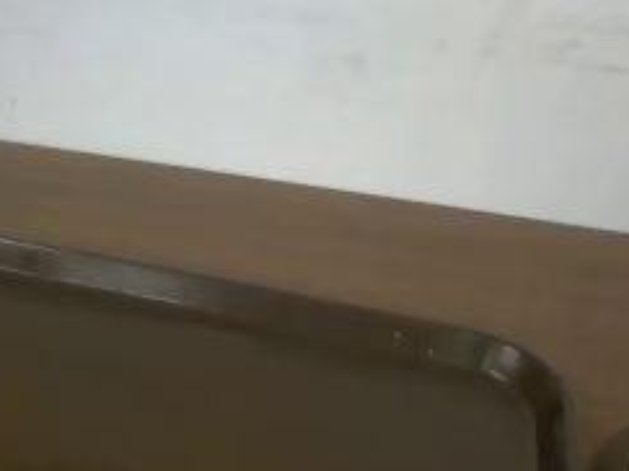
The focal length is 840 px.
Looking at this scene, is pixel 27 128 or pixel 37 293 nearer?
pixel 37 293

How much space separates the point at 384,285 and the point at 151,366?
16.4 centimetres

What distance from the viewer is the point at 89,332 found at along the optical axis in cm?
43.6

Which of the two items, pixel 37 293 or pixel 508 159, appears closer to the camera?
pixel 37 293

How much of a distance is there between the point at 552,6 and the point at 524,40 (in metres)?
0.027

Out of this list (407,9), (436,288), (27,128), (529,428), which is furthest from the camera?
(27,128)

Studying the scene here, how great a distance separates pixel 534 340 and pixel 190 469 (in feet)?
0.724

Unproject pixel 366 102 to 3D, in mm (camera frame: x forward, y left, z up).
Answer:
(617, -36, 96)

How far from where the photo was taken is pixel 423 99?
61.0 cm

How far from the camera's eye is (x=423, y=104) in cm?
61.2

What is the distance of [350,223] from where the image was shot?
594 mm

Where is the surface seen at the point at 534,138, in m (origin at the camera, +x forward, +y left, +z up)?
(0.610, -0.152, 0.068)

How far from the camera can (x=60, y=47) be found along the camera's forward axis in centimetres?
63.4

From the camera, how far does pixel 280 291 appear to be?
46.9 centimetres

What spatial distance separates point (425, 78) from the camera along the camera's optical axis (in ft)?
1.983

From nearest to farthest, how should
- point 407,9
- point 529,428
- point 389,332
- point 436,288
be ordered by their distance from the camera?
point 529,428 < point 389,332 < point 436,288 < point 407,9

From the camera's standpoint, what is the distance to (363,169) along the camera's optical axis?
2.097ft

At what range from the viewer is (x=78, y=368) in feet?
1.337

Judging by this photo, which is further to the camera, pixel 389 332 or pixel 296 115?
pixel 296 115

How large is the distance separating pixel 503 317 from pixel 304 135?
0.706 ft

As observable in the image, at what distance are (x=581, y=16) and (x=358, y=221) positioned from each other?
0.644ft

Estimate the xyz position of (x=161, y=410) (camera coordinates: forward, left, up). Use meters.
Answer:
(0.387, 0.072, -0.082)

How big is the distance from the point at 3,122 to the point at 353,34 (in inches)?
11.55
